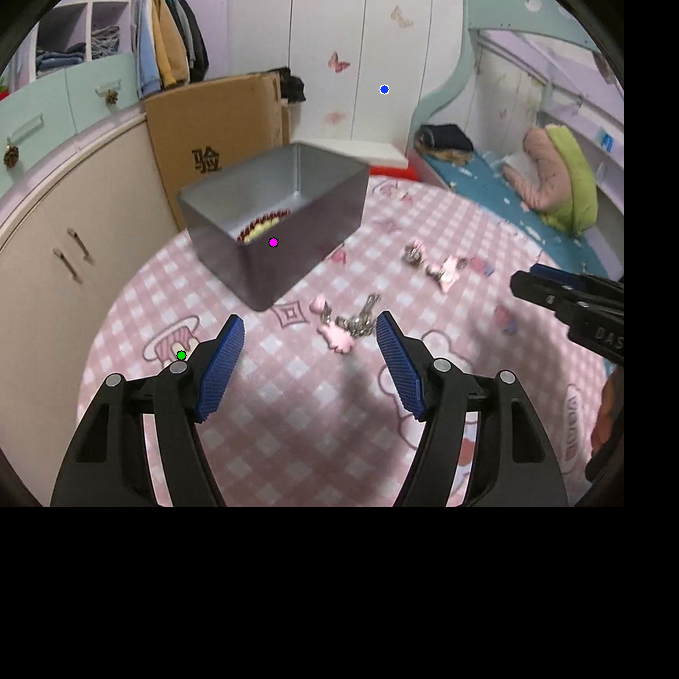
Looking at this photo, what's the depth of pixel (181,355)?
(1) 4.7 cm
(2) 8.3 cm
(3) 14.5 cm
3
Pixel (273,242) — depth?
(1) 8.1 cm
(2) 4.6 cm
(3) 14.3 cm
3
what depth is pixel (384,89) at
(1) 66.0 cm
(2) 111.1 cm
2
